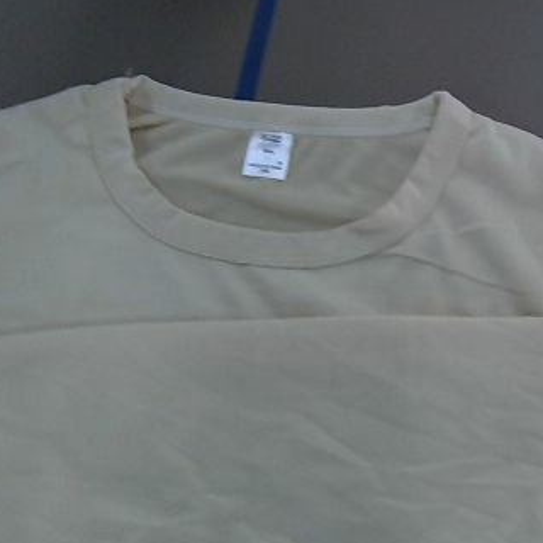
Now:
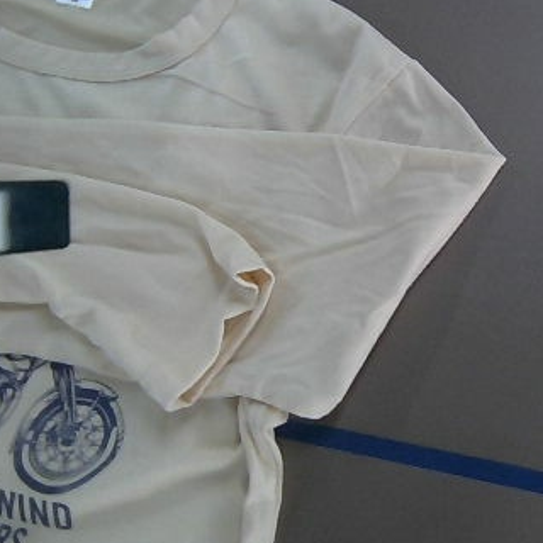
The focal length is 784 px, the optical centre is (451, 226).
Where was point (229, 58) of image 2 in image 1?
[462, 229]
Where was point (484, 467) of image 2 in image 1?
out of view
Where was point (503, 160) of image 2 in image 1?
out of view
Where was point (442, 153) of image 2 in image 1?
out of view
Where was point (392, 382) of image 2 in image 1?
out of view
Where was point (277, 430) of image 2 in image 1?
out of view
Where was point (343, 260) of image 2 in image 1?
out of view
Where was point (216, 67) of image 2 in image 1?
[448, 240]
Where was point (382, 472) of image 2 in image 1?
out of view
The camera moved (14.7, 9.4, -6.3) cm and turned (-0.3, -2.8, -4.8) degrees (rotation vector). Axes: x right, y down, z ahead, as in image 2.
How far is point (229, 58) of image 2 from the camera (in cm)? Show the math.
Match in image 1: (462, 229)
Lens distortion: small
Without the rotation = (462, 229) rotated by (0.3, 2.8, 4.8) degrees = (500, 227)
Disparity in x = 500 - 229 = 271 px
Pixels from centre = 500 - 451 = 49 px
Depth = (focal length · move right - pixels from centre · move ahead) / disparity = (784 · 14.7 - 49 · (-6.3)) / 271 = (11524.8 - (-308.7)) / 271 = 11833.5 / 271 = 43.7 cm
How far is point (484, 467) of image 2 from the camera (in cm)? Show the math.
Match in image 1: out of view, so can't triangulate
Estimated depth ≈ 36.8 cm
